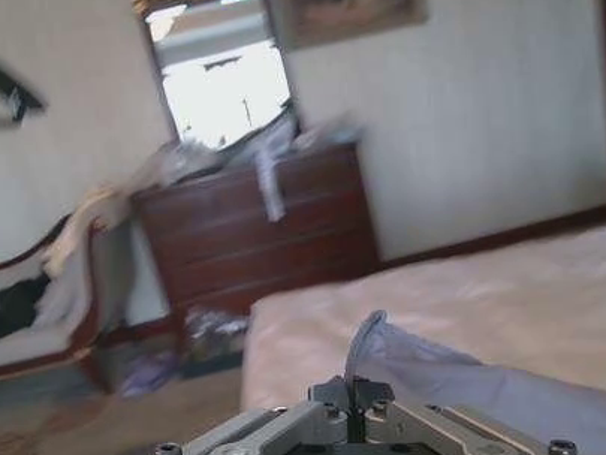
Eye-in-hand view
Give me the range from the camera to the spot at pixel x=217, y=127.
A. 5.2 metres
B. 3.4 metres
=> B
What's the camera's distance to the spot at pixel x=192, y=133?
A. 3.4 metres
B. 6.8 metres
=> A
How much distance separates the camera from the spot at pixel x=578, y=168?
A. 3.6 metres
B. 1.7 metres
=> A
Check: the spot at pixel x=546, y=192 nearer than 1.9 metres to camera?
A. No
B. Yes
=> A
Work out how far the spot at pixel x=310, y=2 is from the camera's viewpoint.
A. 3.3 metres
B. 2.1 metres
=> A
